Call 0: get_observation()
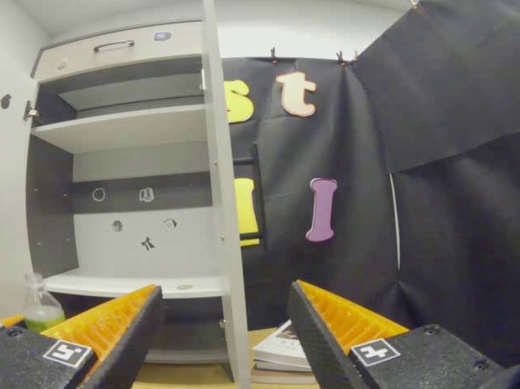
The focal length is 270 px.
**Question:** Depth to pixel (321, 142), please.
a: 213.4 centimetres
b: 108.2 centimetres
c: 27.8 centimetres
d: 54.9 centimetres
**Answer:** b

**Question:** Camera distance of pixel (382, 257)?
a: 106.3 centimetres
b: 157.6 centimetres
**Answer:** a

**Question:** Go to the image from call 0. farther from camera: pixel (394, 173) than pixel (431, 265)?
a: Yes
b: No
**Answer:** a

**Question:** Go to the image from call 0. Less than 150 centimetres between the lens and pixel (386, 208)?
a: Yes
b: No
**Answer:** a

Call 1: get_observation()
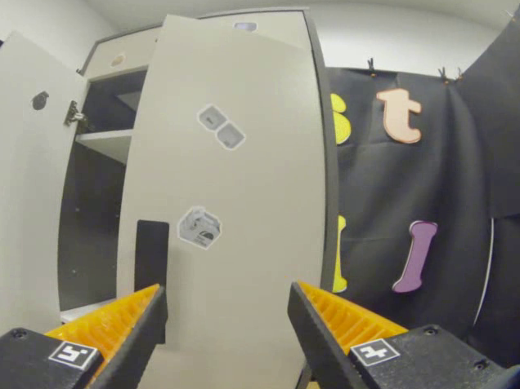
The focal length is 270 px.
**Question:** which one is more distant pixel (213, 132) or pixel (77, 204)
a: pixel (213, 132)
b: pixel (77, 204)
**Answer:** b

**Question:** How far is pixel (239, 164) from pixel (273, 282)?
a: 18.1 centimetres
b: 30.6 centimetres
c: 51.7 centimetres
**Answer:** a

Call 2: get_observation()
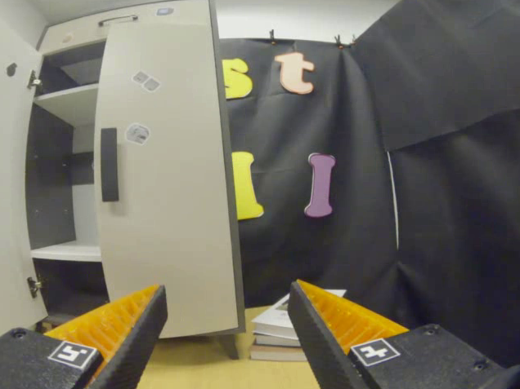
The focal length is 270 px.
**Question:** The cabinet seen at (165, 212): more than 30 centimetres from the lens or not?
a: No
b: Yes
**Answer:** b

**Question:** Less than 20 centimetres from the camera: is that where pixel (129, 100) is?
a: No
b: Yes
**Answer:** a

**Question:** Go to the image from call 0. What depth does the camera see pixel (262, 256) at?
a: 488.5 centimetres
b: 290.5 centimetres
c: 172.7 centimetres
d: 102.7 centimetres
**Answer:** d

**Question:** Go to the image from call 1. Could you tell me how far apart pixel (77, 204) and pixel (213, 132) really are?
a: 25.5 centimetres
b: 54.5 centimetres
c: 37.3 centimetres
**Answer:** c

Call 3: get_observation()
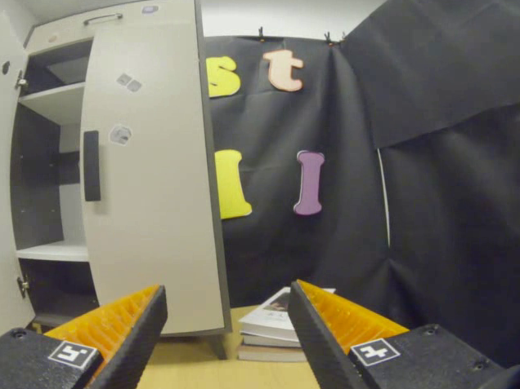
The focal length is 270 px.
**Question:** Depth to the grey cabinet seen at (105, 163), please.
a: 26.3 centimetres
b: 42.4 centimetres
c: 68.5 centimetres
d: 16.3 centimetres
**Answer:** b

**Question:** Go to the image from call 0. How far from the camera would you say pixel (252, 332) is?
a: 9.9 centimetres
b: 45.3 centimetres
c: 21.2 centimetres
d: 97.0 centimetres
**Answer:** d

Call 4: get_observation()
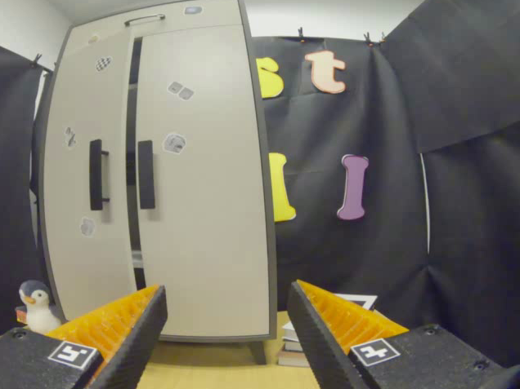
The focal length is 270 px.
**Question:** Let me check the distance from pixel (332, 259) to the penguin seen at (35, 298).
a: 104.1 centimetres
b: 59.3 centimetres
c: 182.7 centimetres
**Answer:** a

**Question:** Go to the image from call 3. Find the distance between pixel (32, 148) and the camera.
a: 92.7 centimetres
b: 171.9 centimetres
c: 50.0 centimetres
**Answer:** c

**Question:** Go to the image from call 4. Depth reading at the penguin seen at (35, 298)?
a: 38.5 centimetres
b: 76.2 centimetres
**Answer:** a

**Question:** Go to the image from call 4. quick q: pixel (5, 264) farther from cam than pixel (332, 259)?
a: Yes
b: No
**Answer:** b

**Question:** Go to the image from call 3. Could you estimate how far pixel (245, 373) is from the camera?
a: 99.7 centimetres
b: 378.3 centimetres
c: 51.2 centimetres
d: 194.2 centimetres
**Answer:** c

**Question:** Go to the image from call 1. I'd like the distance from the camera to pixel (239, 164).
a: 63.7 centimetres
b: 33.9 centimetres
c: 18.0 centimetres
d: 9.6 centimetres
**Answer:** b

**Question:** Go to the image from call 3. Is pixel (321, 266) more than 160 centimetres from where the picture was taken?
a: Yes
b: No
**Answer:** b

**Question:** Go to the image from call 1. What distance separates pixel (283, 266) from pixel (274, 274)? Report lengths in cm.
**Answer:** 1.5 centimetres

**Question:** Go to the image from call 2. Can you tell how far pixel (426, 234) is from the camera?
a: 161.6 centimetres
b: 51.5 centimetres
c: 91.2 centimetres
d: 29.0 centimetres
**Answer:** c

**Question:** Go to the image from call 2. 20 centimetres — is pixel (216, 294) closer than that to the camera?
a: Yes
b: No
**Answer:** b

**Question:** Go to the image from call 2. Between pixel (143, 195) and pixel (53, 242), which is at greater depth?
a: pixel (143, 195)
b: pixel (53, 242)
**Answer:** b

